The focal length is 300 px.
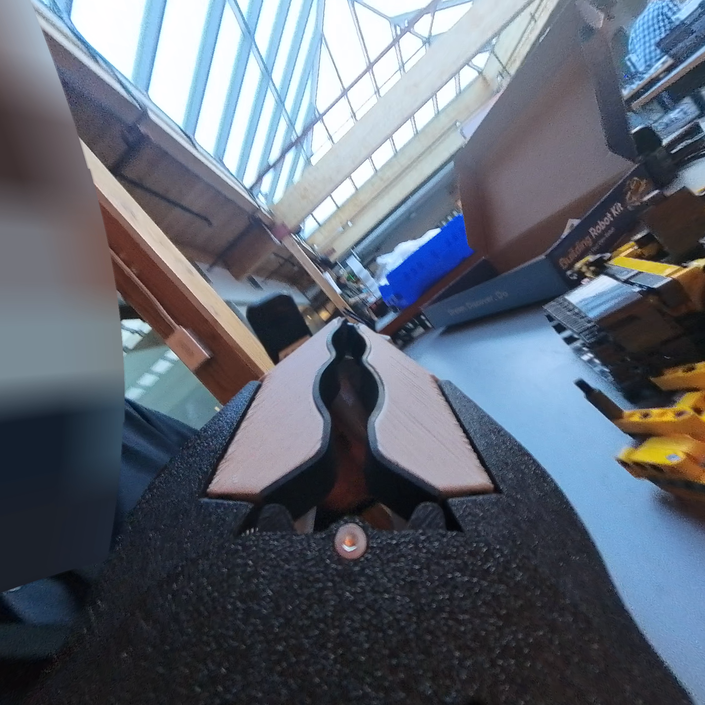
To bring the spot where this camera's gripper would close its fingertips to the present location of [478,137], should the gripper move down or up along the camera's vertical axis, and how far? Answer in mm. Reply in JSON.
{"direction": "up", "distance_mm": 457}

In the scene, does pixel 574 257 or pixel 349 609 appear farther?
pixel 574 257

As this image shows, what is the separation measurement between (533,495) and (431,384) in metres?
0.04

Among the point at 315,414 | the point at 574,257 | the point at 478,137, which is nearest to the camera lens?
the point at 315,414

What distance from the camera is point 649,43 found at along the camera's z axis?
3.15 metres

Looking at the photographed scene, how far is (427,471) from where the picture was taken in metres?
0.07

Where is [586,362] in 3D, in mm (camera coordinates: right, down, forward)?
(189, 8, 238)

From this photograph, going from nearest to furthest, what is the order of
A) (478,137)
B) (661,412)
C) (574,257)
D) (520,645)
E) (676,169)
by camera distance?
1. (520,645)
2. (661,412)
3. (574,257)
4. (676,169)
5. (478,137)

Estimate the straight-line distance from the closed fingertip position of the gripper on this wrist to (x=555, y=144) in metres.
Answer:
0.61

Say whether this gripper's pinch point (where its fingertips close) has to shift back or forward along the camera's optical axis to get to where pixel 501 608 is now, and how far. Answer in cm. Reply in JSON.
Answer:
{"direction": "back", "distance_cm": 10.9}

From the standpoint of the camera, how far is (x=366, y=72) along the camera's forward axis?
4563 mm

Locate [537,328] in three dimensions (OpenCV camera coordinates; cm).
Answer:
(22.2, -2.9, 35.5)

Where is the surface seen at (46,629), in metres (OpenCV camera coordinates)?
(-0.157, 0.142, 0.151)

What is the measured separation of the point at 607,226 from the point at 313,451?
19.21 inches

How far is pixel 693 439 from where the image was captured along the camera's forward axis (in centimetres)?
11.7

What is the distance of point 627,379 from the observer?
0.562 feet

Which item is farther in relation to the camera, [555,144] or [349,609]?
[555,144]

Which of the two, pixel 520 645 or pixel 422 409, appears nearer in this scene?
pixel 520 645

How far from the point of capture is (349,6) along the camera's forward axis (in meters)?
4.97

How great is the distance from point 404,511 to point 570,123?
2.208 feet

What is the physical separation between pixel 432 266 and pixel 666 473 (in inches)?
28.44

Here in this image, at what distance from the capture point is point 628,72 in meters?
3.62

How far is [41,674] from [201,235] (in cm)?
531.8

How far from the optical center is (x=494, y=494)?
64mm

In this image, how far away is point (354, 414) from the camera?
0.17m

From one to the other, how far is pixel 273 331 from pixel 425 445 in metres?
0.22

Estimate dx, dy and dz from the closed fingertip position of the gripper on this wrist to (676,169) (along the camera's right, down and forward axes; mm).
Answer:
(498, -266, 301)
